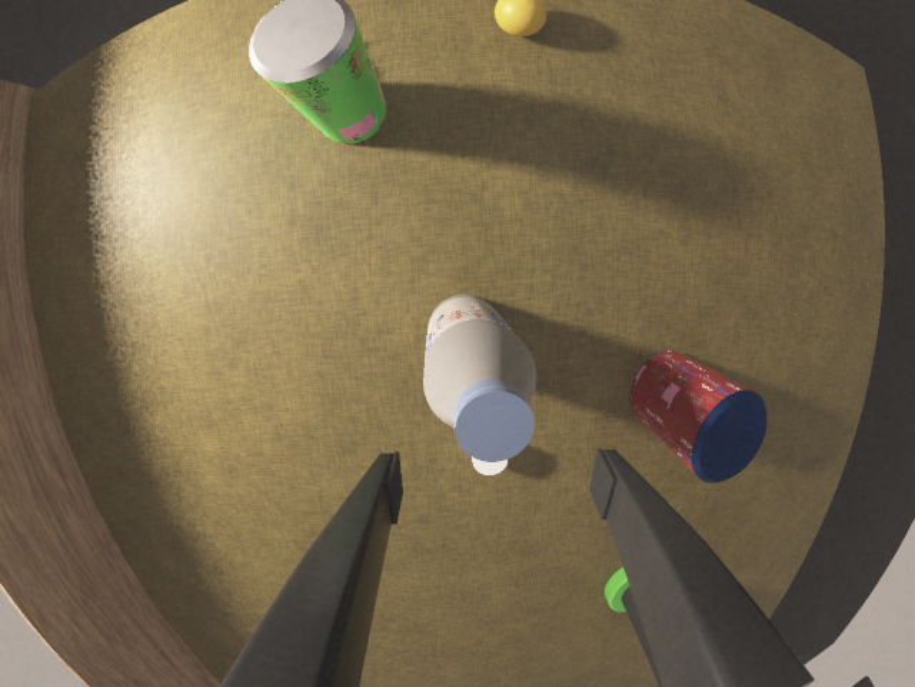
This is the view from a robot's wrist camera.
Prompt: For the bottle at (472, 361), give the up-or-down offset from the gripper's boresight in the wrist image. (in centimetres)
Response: 1.1 centimetres up

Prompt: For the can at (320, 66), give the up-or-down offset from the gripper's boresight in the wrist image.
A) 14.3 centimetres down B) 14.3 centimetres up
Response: B

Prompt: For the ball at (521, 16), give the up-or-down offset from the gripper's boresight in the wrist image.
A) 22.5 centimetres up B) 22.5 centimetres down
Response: A

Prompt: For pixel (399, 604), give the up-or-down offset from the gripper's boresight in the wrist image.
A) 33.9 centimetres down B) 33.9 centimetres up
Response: A

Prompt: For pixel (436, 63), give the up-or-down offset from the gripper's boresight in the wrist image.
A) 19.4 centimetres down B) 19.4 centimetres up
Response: B

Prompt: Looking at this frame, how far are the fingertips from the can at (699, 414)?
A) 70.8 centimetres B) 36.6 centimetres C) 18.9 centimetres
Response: C

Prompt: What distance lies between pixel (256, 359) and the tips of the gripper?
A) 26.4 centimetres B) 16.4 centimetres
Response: A

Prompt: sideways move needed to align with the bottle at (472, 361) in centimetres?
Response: 0.7 centimetres to the left

